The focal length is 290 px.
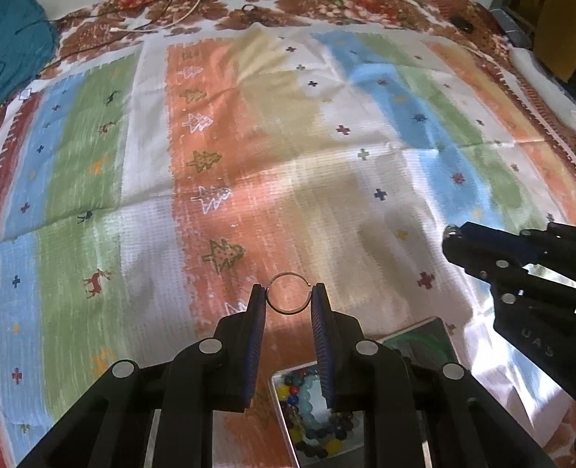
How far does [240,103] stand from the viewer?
15.12 inches

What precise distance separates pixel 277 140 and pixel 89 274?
0.896 feet

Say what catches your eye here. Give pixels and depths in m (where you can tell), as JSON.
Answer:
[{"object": "thin ring", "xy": [288, 295]}, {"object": "blanket", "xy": [329, 178], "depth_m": 0.333}]

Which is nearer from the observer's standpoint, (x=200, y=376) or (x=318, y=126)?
(x=200, y=376)

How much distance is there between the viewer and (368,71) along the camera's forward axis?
1.521 ft

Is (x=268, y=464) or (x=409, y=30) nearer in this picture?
(x=268, y=464)

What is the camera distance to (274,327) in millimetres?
252

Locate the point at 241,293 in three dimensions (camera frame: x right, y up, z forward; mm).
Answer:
(-43, -55, 262)

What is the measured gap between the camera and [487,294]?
27.8 centimetres

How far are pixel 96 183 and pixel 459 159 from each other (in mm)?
515

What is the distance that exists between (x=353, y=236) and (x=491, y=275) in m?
0.187

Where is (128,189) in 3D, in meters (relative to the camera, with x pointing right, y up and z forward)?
(-0.188, 0.051, 0.297)

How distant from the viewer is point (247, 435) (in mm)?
196

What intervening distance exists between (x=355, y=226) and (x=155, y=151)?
26.4 centimetres

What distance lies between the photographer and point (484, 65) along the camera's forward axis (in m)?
0.610

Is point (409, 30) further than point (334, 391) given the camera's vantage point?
Yes

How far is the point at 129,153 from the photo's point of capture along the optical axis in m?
0.323

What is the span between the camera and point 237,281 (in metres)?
0.268
